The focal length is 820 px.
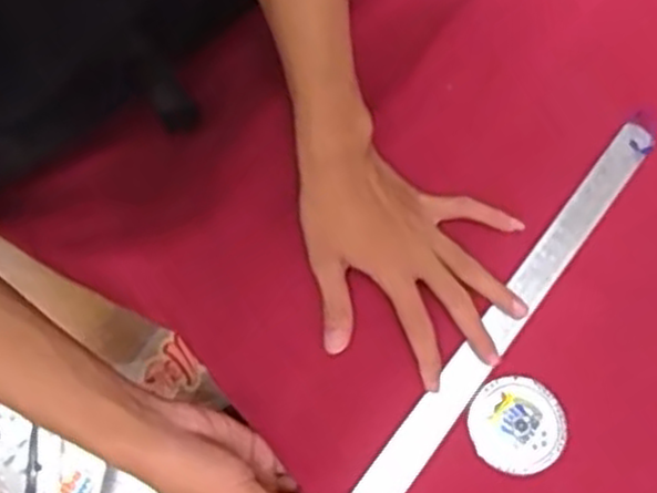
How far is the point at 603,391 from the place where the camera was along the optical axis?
0.550 metres

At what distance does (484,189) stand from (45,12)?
32.3cm

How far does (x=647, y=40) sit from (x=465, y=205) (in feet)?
0.653

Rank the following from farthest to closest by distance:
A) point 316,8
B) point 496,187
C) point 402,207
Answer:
point 496,187, point 402,207, point 316,8

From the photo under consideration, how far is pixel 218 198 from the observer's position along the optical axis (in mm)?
598

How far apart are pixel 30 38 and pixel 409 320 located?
28.1 cm

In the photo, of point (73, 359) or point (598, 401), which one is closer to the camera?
point (73, 359)

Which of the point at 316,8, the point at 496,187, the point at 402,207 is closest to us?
the point at 316,8

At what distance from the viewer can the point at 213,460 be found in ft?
1.627

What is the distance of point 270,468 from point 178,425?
0.076 m

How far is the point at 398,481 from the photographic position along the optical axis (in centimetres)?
53.4

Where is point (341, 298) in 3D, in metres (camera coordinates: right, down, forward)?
(0.009, 0.035, 0.550)

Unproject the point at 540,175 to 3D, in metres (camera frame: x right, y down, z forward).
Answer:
(0.155, -0.052, 0.596)

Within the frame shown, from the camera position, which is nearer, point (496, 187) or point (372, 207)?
point (372, 207)

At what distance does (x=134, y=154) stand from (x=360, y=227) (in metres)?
0.205

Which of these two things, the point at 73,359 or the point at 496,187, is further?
the point at 496,187

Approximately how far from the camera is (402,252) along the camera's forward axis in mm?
537

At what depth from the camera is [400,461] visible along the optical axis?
534 millimetres

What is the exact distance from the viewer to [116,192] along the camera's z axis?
0.636m

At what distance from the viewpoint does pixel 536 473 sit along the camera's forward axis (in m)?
0.534

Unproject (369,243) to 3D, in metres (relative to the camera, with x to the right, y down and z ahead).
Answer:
(0.027, -0.002, 0.535)

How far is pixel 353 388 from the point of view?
545mm

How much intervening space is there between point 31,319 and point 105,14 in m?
0.181
